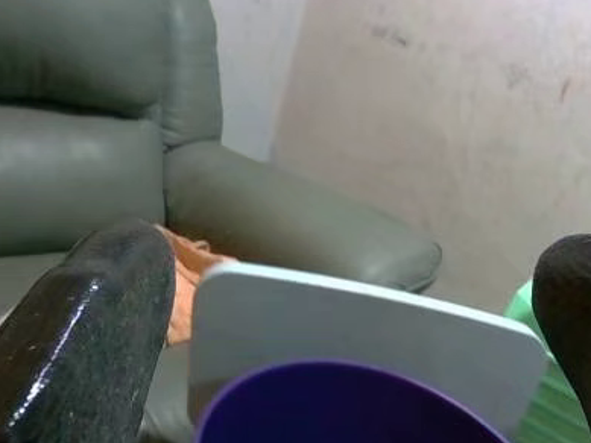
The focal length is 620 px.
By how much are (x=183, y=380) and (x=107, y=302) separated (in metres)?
0.719

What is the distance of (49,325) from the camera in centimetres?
6.7

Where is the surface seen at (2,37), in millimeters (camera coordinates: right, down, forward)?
(-455, -287, 959)

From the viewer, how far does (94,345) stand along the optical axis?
70 mm

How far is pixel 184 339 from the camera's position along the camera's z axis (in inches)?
33.32

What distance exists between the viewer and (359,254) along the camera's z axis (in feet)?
3.082

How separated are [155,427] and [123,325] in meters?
0.675

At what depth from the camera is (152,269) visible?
0.304 ft

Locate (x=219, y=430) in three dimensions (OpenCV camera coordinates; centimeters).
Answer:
(-6.1, 17.0, 50.6)

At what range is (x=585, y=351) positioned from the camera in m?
0.087

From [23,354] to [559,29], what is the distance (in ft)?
4.202

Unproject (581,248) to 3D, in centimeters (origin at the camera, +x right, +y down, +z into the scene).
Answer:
(4.4, 0.4, 9.3)

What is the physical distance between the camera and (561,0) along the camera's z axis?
3.790ft

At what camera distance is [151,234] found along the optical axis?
9.7cm

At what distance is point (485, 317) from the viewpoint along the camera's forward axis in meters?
0.677
